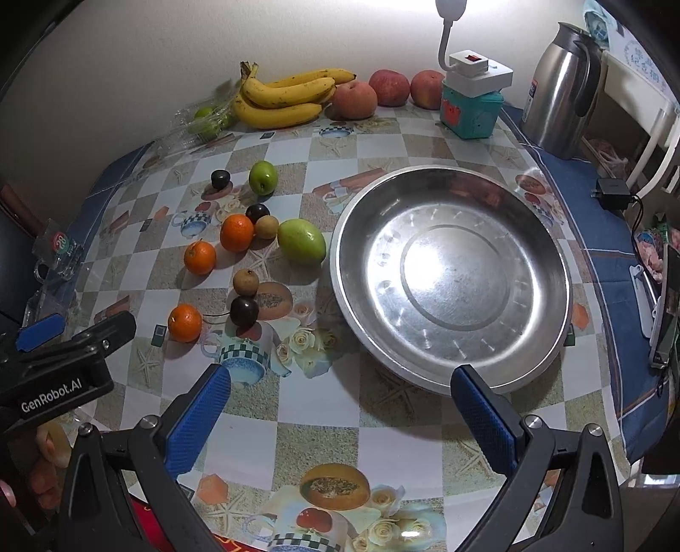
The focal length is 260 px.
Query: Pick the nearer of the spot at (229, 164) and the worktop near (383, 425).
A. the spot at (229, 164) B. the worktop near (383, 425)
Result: B.
